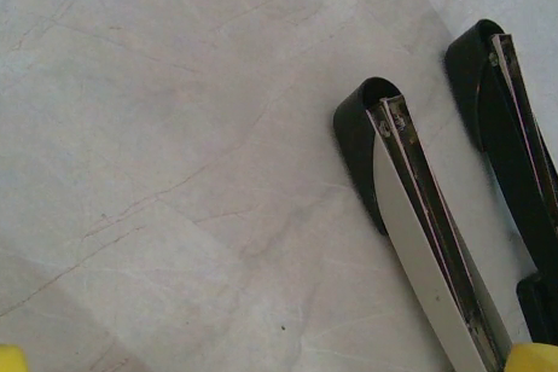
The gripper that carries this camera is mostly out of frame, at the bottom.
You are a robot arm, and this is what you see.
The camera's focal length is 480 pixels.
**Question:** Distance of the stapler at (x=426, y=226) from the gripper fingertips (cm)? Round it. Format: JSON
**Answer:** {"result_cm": 13}

